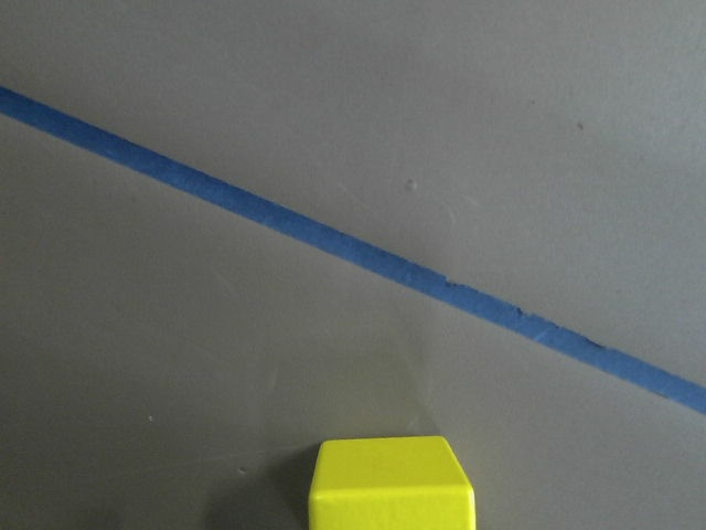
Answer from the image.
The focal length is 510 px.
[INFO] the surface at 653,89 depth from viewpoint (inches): 8
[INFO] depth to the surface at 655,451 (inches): 8
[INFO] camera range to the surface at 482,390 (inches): 8
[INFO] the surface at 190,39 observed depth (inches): 8
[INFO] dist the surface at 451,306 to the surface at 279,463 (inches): 4
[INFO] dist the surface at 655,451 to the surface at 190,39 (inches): 10
